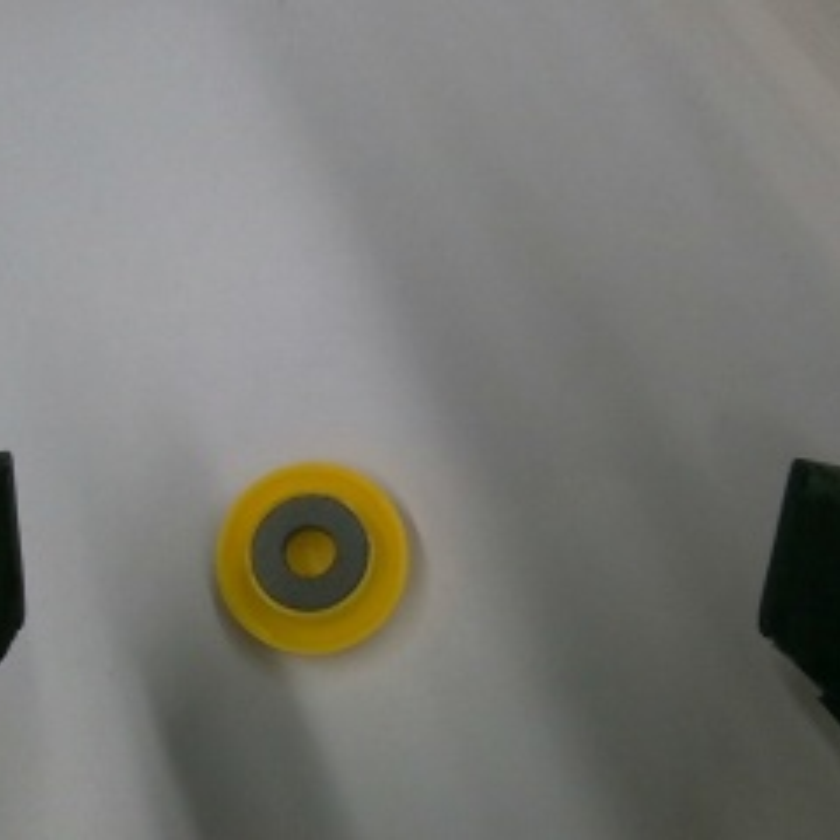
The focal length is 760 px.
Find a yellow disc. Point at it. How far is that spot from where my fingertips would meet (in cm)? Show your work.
Where the fingertips would meet: pixel (374, 464), depth ≈ 11.2 cm
Yellow disc: pixel (323, 631), depth ≈ 11.5 cm
Forward = object depth − fingertip depth = 11.5 − 11.2 = 0.3 cm
Right of the fingertips ≈ -0.7 cm
Down from the fingertips ≈ 2.5 cm
Total distance = √(forward² + right² + down²) = √(0.3² + (-0.7)² + 2.5²) = 2.6 cm
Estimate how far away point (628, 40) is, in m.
0.158
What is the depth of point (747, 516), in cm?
12.0
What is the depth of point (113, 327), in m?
0.142
